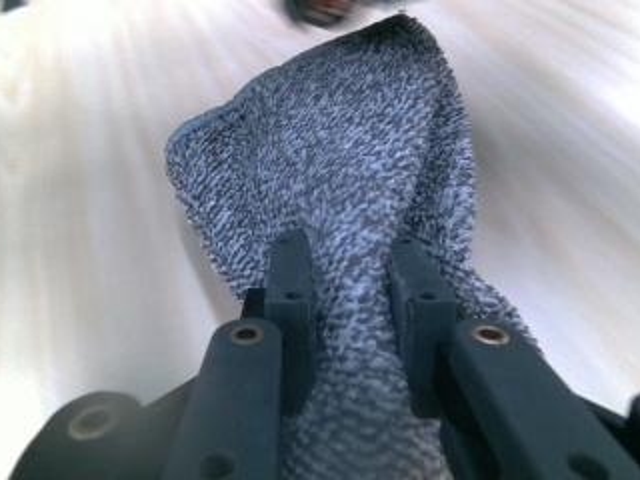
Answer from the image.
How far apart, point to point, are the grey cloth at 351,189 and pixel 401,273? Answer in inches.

1.1 inches

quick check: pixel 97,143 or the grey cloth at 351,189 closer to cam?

The grey cloth at 351,189

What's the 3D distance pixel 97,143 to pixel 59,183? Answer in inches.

1.2 inches

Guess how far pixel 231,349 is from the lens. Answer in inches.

2.6 inches

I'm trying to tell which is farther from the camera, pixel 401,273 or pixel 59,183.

Pixel 59,183

